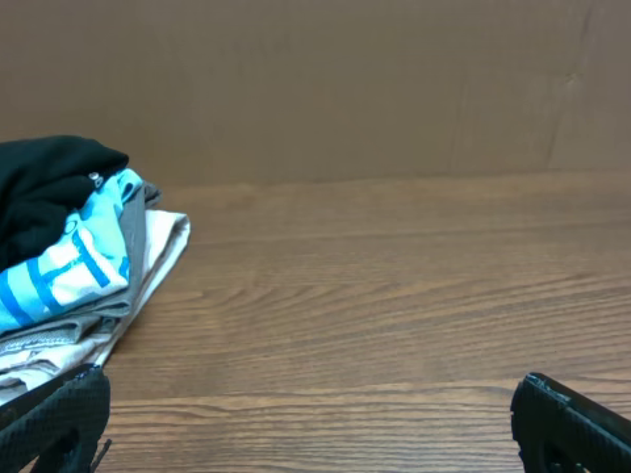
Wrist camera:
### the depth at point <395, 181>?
60.7 centimetres.

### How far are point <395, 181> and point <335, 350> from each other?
33.6 centimetres.

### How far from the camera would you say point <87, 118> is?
55.7 centimetres.

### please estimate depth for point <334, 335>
34.6 centimetres.

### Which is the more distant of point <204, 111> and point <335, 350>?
Point <204, 111>.

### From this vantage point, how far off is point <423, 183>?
60.5 centimetres.

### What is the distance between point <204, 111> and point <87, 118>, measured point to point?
15.4 centimetres.

